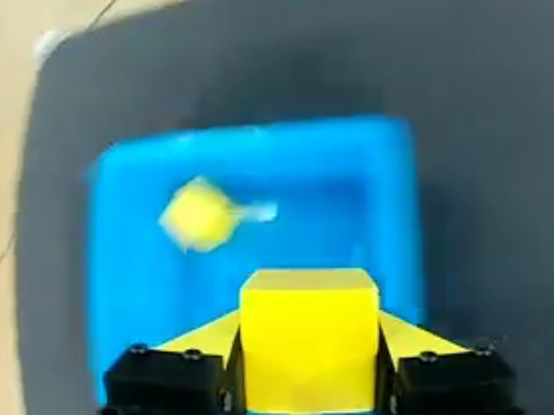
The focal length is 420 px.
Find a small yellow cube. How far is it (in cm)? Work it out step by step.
Location: (199, 217)
Endpoints: (175, 193), (223, 241)
Size in the image = sqrt((223 - 175)**2 + (241 - 193)**2) = 68 px
Physical size ~ 4.4 cm
Distance = focal length * physical size / size in the image = 420 * 4.4 / 68 = 27.2 cm
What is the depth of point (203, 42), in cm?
31.5
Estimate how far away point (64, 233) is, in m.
0.308
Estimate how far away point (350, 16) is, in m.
0.288
